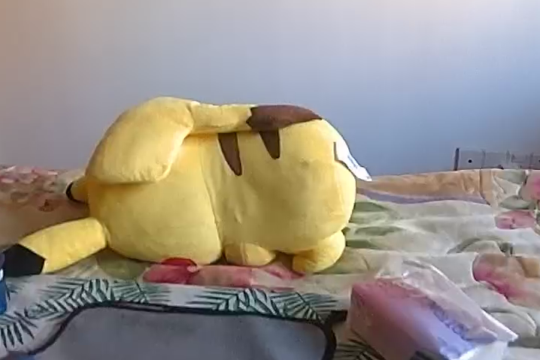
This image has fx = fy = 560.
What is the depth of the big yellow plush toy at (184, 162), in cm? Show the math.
Real size ≈ 21.5 cm
Opposite edges: (184, 100), (186, 257)
Size in pixels = √((186 - 184)² + (257 - 100)²) = 157 px
Distance from the camera = focal length × real size / size in pixels = 560 × 21.5 / 157 = 76.7 cm
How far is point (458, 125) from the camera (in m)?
1.59
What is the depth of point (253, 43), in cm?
163.6
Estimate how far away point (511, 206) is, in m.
0.86
